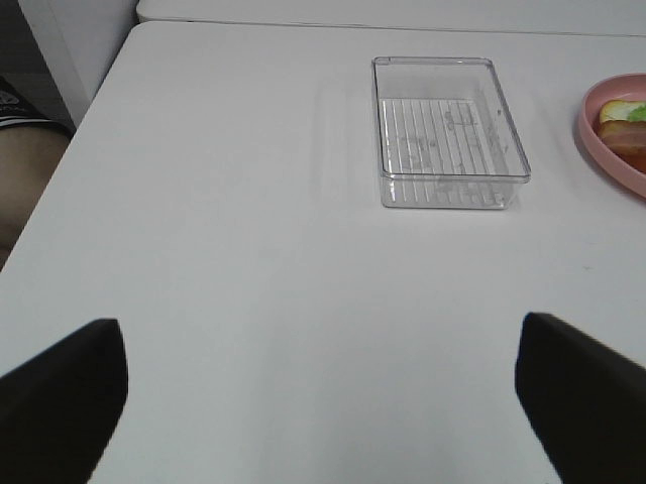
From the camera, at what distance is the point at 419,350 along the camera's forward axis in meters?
0.38

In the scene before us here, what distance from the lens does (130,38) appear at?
0.66 metres

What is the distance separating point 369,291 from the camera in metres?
0.42

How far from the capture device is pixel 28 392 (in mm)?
84

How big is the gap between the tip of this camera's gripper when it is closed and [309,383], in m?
0.26

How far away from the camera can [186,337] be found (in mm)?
386

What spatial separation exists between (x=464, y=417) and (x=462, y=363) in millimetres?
41

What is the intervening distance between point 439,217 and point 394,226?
4.6cm

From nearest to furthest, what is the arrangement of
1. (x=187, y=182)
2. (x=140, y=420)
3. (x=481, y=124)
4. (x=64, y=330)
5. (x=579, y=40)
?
1. (x=140, y=420)
2. (x=64, y=330)
3. (x=187, y=182)
4. (x=481, y=124)
5. (x=579, y=40)

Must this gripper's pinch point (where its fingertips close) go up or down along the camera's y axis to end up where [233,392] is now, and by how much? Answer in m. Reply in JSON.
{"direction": "down", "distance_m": 0.092}

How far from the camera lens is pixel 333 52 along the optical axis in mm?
651

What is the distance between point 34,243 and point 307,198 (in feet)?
0.80

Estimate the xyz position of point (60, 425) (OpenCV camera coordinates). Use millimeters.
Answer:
(-48, 38, 92)

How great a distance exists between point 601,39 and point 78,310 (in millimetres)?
713

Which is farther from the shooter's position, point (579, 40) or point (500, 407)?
point (579, 40)

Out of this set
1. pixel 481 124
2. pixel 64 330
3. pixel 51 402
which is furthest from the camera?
pixel 481 124

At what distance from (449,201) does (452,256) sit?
0.188 feet

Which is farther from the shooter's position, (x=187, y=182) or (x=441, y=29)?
(x=441, y=29)

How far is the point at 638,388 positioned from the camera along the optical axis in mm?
84

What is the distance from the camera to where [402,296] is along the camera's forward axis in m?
0.41

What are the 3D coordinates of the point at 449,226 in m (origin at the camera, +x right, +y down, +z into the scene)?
(0.120, 0.006, 0.466)

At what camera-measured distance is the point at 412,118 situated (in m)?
0.57

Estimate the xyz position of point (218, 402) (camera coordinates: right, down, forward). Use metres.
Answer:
(-0.073, 0.130, 0.354)

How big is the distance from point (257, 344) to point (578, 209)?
0.33m

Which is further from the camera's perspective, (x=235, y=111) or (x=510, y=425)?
(x=235, y=111)

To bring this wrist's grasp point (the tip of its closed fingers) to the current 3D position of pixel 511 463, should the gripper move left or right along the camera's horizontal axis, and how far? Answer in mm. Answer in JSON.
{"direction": "right", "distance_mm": 126}

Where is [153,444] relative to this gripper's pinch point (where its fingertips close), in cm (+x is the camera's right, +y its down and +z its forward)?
(-11.1, 11.8, 21.5)
